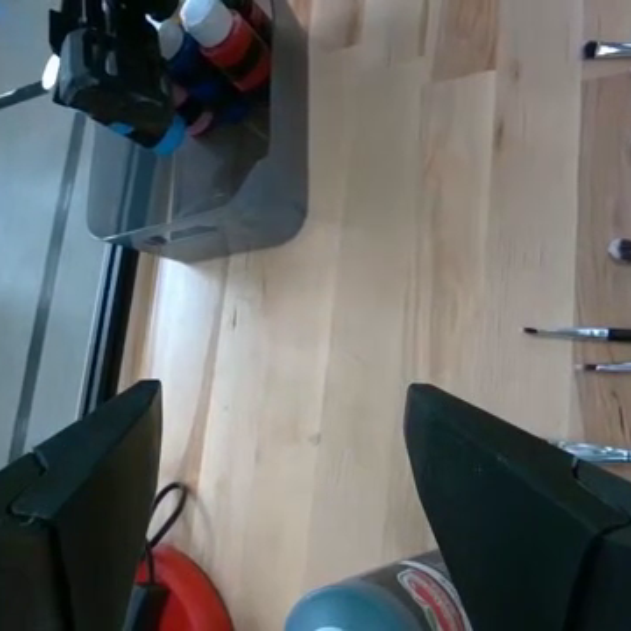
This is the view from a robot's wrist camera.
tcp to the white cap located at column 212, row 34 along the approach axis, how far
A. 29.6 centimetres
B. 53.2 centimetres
A

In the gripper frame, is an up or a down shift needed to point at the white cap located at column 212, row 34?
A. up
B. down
A

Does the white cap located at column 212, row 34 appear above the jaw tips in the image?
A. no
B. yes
B

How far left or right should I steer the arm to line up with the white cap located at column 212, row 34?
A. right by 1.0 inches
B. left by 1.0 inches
B

